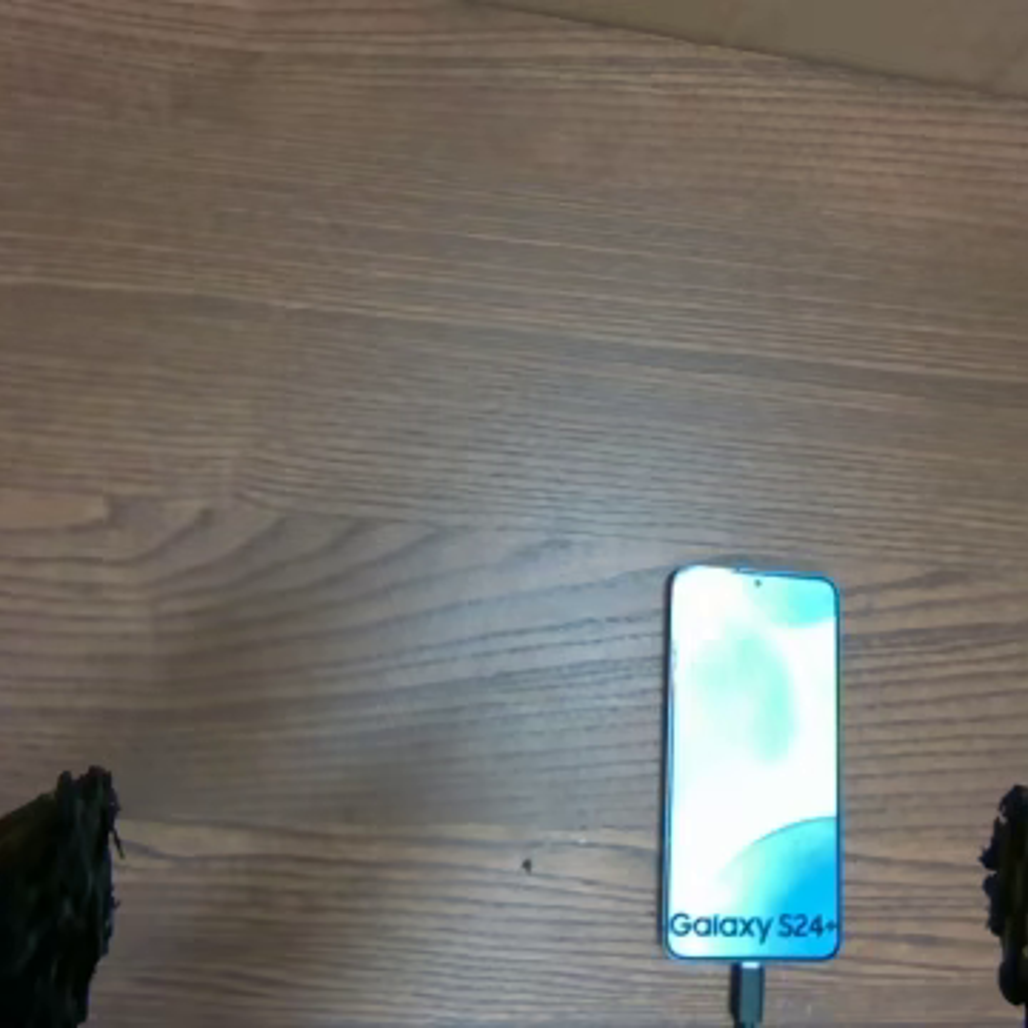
Seen from the camera, the phone lies at a depth of 39.4cm.
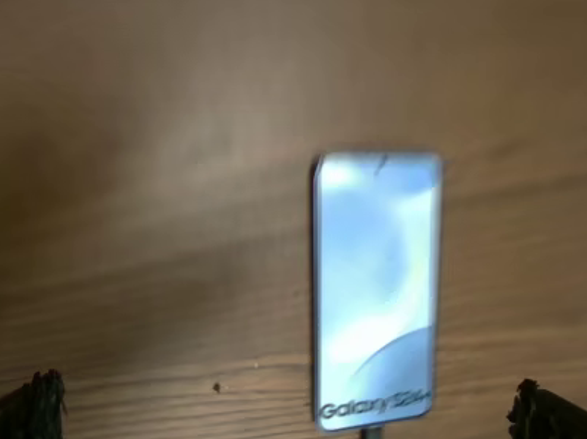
Seen from the camera, the phone lies at a depth of 26.3cm.
